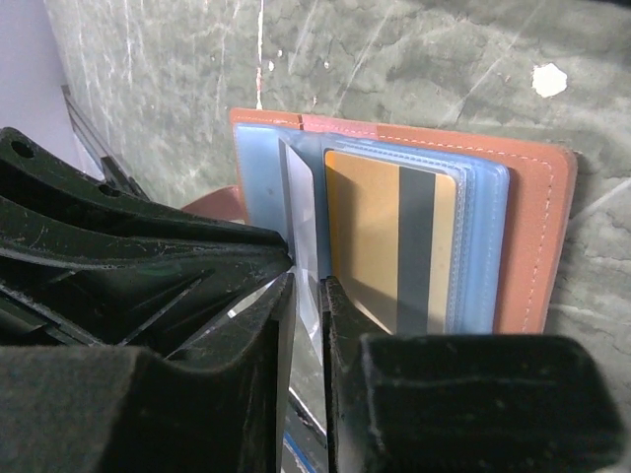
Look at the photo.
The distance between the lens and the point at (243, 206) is 21 centimeters.
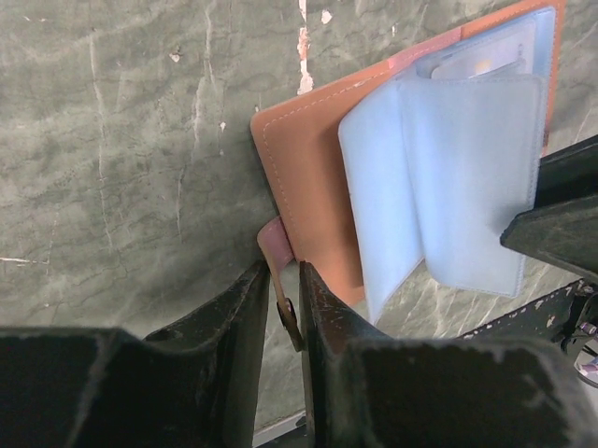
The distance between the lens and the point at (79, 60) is 10 centimeters.
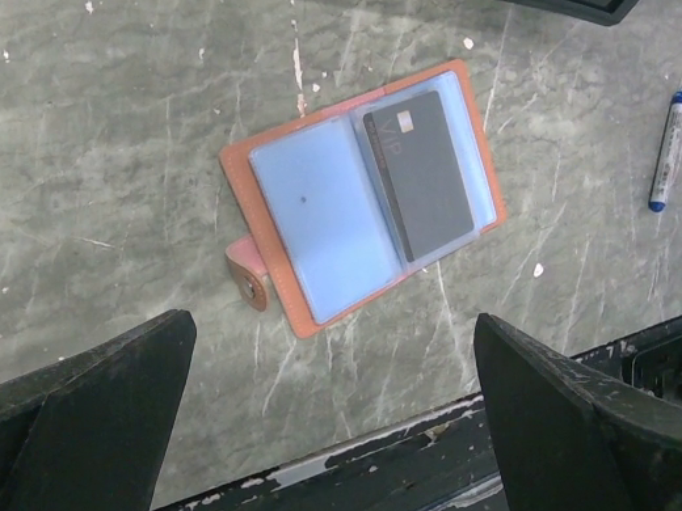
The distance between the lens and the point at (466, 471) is 34 centimeters.
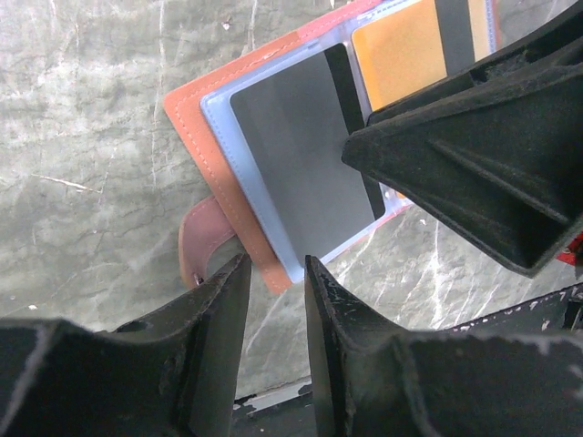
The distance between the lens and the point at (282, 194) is 16 centimeters.
